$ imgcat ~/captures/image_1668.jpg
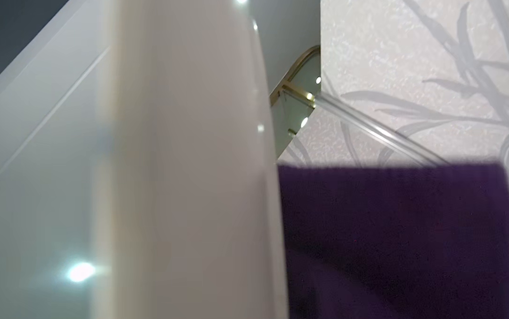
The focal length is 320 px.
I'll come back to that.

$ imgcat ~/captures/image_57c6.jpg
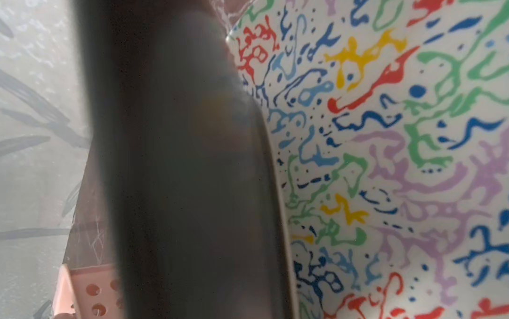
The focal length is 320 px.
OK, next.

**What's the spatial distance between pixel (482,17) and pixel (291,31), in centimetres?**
I get 8.5 centimeters.

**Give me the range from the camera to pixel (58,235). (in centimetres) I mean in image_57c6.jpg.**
About 58.4 centimeters.

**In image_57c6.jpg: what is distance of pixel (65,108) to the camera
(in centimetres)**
Roughly 43.3 centimeters.

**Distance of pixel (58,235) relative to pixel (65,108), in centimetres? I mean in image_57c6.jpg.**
~26.8 centimeters

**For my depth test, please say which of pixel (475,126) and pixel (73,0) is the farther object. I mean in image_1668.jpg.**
Pixel (73,0) lies farther out.

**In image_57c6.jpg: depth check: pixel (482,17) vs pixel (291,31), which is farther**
The more distant is pixel (291,31).

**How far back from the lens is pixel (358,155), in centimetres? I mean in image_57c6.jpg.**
13.9 centimeters from the camera.

